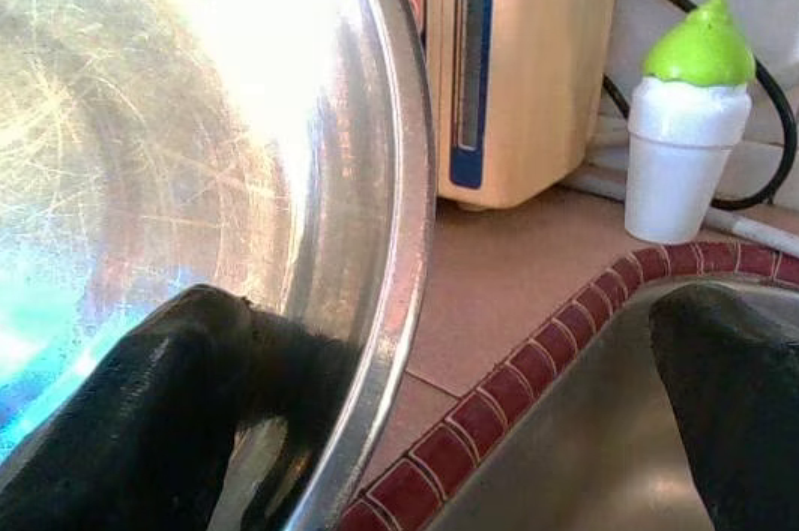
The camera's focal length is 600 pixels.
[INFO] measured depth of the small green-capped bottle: 28 cm
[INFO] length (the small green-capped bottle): 11 cm
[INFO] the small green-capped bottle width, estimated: 6 cm
